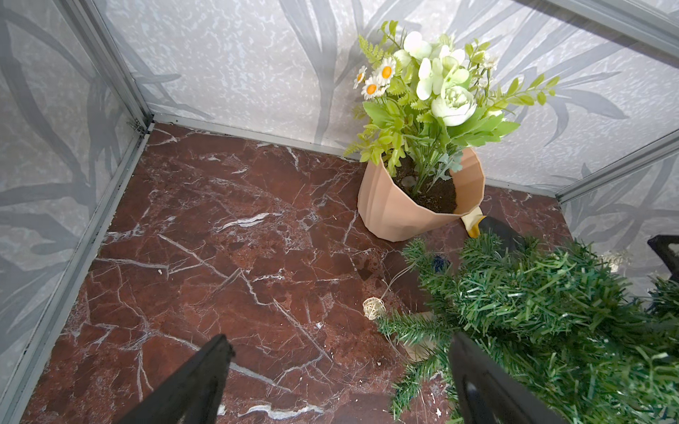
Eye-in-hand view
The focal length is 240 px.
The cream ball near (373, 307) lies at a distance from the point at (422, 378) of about 4.8 inches.
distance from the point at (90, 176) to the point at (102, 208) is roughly 2.2 inches
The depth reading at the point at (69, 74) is 14.5 inches.
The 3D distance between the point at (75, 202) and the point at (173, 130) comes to 8.0 inches.
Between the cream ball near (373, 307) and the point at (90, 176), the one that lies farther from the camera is the point at (90, 176).
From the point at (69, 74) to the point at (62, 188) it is 6.6 inches.
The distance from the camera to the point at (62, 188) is 15.0 inches.
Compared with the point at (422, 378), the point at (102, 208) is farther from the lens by 3.8 inches.
